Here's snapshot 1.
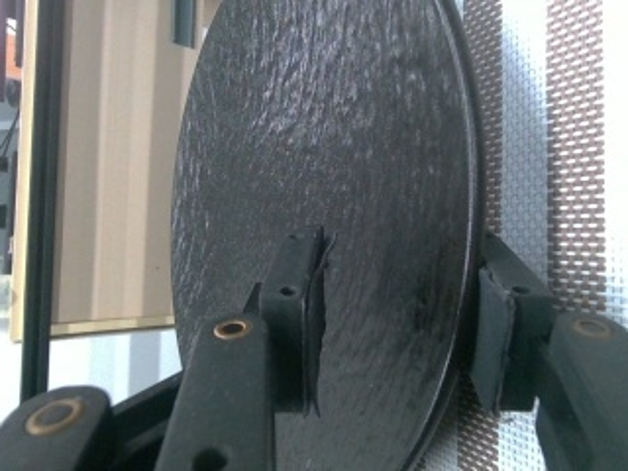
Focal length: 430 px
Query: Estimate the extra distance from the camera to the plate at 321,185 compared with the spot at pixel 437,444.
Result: Approx. 0.049m
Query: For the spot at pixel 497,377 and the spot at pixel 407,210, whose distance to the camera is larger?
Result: The spot at pixel 407,210
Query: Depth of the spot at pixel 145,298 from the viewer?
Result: Approx. 1.193m
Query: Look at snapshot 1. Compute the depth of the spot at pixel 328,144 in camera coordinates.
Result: Approx. 0.136m
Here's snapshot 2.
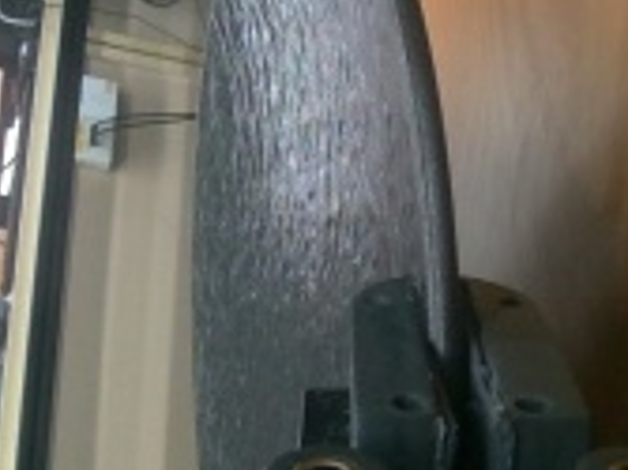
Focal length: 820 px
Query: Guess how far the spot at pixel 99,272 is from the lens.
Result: Approx. 1.532m
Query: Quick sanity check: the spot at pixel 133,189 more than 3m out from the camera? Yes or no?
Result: No
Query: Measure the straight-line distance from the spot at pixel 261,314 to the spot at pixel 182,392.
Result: Approx. 1.356m
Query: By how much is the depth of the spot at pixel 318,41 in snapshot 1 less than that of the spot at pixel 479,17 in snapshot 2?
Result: 0.109m
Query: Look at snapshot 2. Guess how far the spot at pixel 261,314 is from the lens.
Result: Approx. 0.223m
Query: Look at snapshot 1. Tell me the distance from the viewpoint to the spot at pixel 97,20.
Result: Approx. 1.119m
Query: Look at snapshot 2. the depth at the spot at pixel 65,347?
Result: Approx. 1.472m
